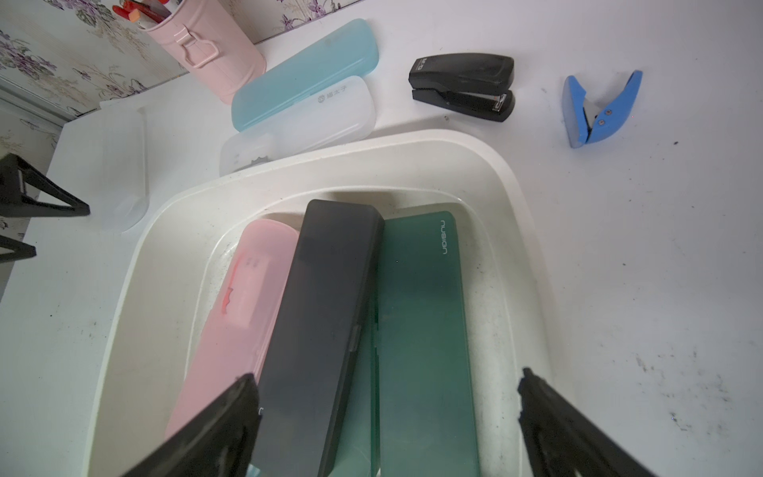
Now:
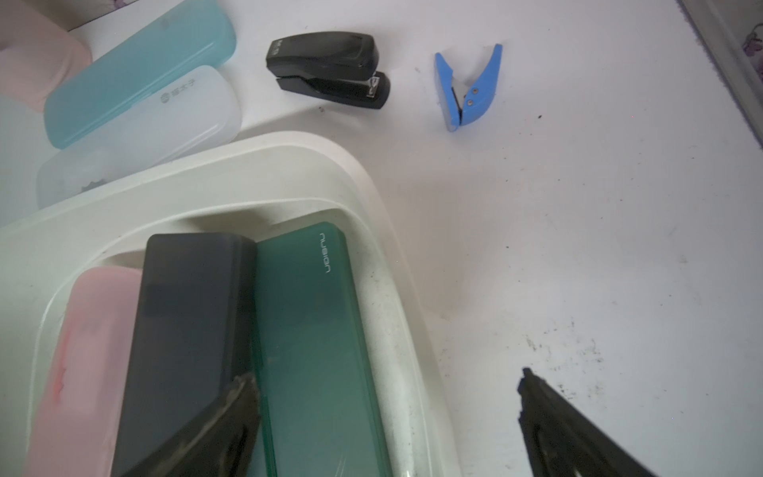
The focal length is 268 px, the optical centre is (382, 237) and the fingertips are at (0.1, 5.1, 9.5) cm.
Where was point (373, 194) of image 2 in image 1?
[516, 190]
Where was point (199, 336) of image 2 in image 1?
[339, 282]
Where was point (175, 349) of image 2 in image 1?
[319, 289]
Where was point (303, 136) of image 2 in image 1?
[456, 134]
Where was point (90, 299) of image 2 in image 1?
[254, 241]
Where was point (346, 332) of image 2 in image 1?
[454, 309]
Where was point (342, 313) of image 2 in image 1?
[452, 292]
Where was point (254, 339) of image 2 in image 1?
[373, 297]
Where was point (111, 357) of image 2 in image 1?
[264, 288]
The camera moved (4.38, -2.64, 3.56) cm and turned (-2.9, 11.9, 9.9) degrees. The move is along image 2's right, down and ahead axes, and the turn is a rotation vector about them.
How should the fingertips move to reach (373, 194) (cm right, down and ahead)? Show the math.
In image 1: (516, 190)
Lens distortion: small
Corrected for the turn = (516, 190) rotated by (2.9, -11.9, -9.9) degrees = (443, 163)
Disparity in x = 443 - 373 = 70 px
Pixels from centre = 443 - 382 = 61 px
Depth = (focal length * move right - pixels from centre * move ahead) / disparity = (268 * 4.38 - 61 * 3.56) / 70 = (1173.84 - 217.16) / 70 = 956.68 / 70 = 13.7 cm
Right of the camera ≈ -0.4 cm
Down from the camera ≈ -2.0 cm
From the fingertips = (right, down, depth) - fingertips = (-0.4, -2.0, 13.7) - (0.1, 5.1, 9.5) = (-0.5, -7.1, 4.2) cm
Would the fingertips close on that exact spot? no
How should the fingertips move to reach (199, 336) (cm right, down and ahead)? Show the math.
In image 1: (339, 282)
Lens distortion: small
Corrected for the turn = (339, 282) rotated by (2.9, -11.9, -9.9) degrees = (288, 282)
Disparity in x = 288 - 199 = 89 px
Pixels from centre = 288 - 382 = -94 px
Depth = (focal length * move right - pixels from centre * move ahead) / disparity = (268 * 4.38 - (-94) * 3.56) / 89 = (1173.84 - (-334.64)) / 89 = 1508.48 / 89 = 16.9 cm
Right of the camera ≈ -11.6 cm
Down from the camera ≈ 5.8 cm
From the fingertips = (right, down, depth) - fingertips = (-11.6, 5.8, 16.9) - (0.1, 5.1, 9.5) = (-11.7, 0.7, 7.4) cm
Would the fingertips close on that exact spot? no
